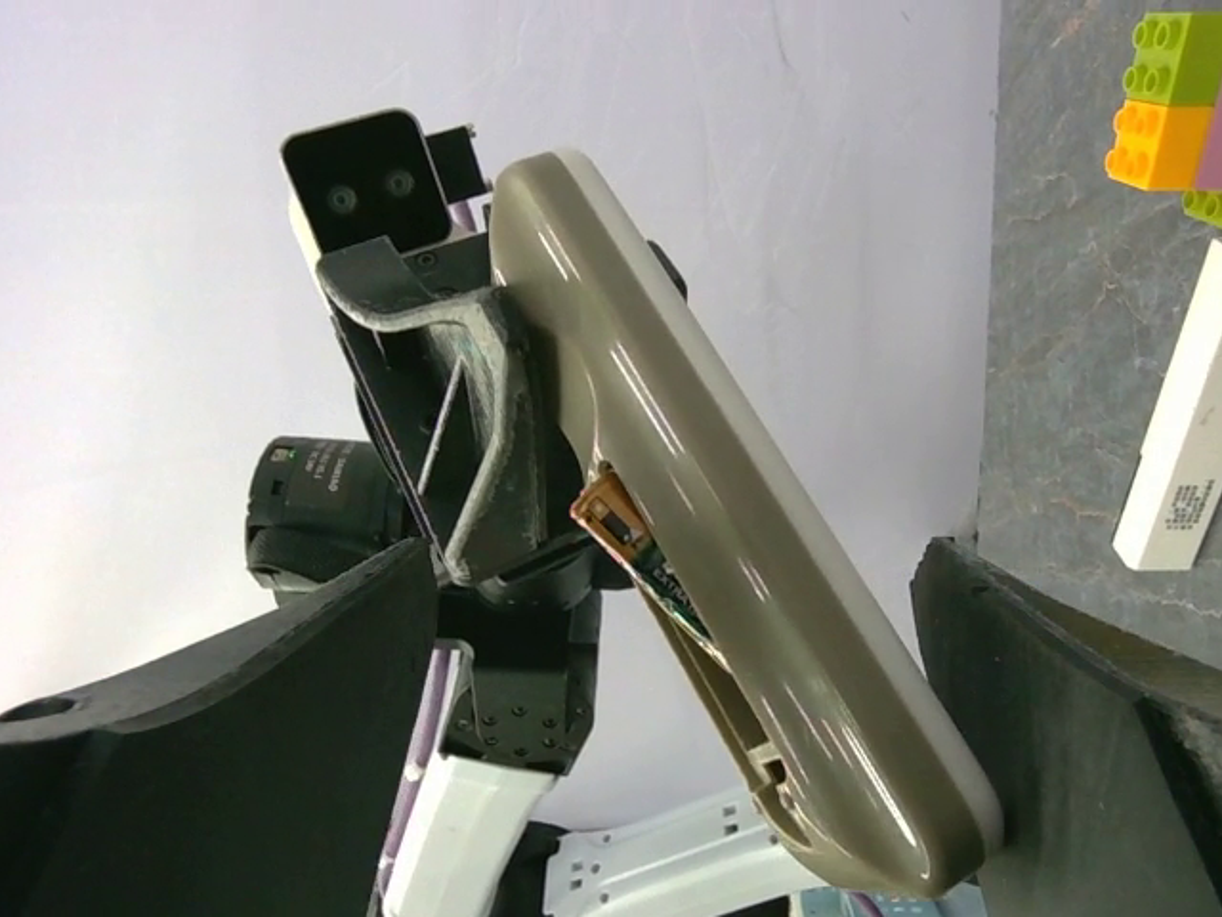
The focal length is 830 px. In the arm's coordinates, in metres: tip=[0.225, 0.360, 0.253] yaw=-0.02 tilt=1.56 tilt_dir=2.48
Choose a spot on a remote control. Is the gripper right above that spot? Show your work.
Remote control: pixel (720, 497)
Spot straight below the gripper: right of the image
Gap right in the image ≈ 0.028 m, ignoring height (the point only appears left of the landing spot because of the viewpoint)
Gap up in the image ≈ 0.020 m
Image right, in the arm's axes = (cos(yaw), sin(yaw)) = (cos(-0.02), sin(-0.02)) = (1.000, -0.020)
Image up, in the arm's axes = (-sin(yaw), cos(yaw)) = (0.020, 1.000)
Move = gap right · image right + gap up · image up = 0.028 · (1.000, -0.020) + 0.020 · (0.020, 1.000) = (0.028, 0.019) m
Goal = tip + move = (0.225, 0.360) + (0.028, 0.019) = (0.253, 0.379) m
Length of the move = √(0.028² + 0.019²) = 0.034 m
Lined up (within 0.02 m)? 0.034 ≥ 0.02, so no
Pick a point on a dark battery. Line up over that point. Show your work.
Dark battery: pixel (671, 583)
Spot straight below the gripper: right of the image
Gap right in the image ≈ 0.021 m, ignoring height (the point only appears left of the landing spot because of the viewpoint)
Gap up in the image ≈ 0.003 m
Image right, in the arm's axes = (cos(yaw), sin(yaw)) = (cos(-0.02), sin(-0.02)) = (1.000, -0.020)
Image up, in the arm's axes = (-sin(yaw), cos(yaw)) = (0.020, 1.000)
Move = gap right · image right + gap up · image up = 0.021 · (1.000, -0.020) + 0.003 · (0.020, 1.000) = (0.021, 0.003) m
Goal = tip + move = (0.225, 0.360) + (0.021, 0.003) = (0.246, 0.363) m
Length of the move = √(0.021² + 0.003²) = 0.021 m
Lined up already (within 0.02 m)? 0.021 ≥ 0.02, so no
